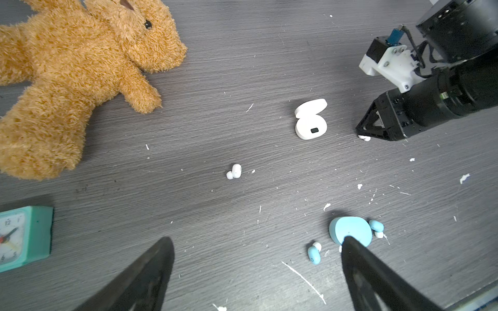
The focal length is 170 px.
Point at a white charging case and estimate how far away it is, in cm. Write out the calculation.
Location: (312, 124)
Edges: (310, 101), (311, 138)
Span in the image = √((311 − 310)² + (138 − 101)²) = 37 px
True span ≈ 6.2 cm
Depth = focal length × true span ÷ span in the image = 170 × 6.2 ÷ 37 = 28.5 cm
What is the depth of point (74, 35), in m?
0.235
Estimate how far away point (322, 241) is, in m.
0.274
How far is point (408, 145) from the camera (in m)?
0.359
